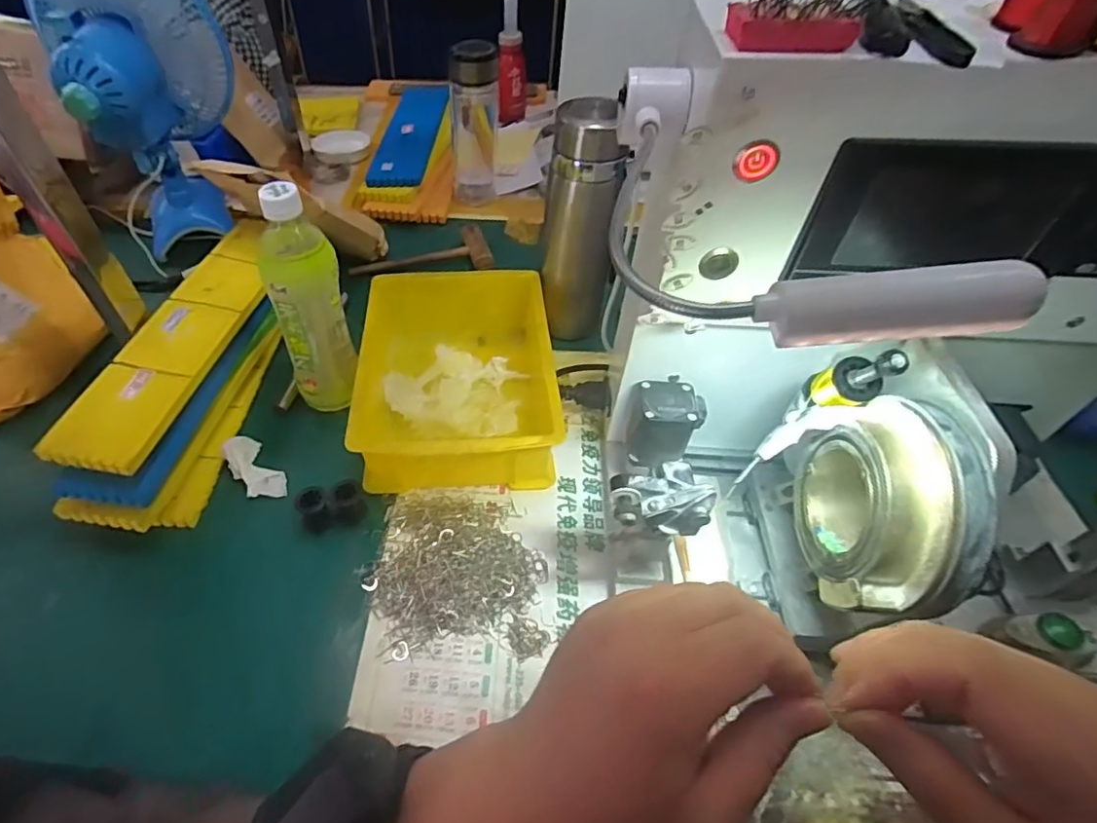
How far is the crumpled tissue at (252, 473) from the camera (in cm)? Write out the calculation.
Opposite edges: (230, 437), (279, 498)
True size across the line of sight ≈ 7.2 cm
Size in pixels = √((279 − 230)² + (498 − 437)²) = 78 px
Focal length ≈ 570 px
Depth = focal length × true size / size in pixels = 570 × 7.2 / 78 = 52.6 cm
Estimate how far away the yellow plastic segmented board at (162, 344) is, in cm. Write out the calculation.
Opposite edges: (259, 223), (46, 462)
True size across the line of sight ≈ 30.3 cm
Size in pixels = √((259 − 46)² + (462 − 223)²) = 320 px
Depth = focal length × true size / size in pixels = 570 × 30.3 / 320 = 54.0 cm
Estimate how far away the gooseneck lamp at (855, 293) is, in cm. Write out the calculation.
Opposite edges: (635, 140), (1040, 311)
True size across the line of sight ≈ 19.4 cm
Size in pixels = √((1040 − 635)² + (311 − 140)²) = 440 px
Depth = focal length × true size / size in pixels = 570 × 19.4 / 440 = 25.1 cm
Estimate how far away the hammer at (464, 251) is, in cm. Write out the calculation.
Opposite edges: (348, 270), (495, 262)
True size across the line of sight ≈ 19.3 cm
Size in pixels = √((495 − 348)² + (270 − 262)²) = 147 px
Depth = focal length × true size / size in pixels = 570 × 19.3 / 147 = 74.8 cm
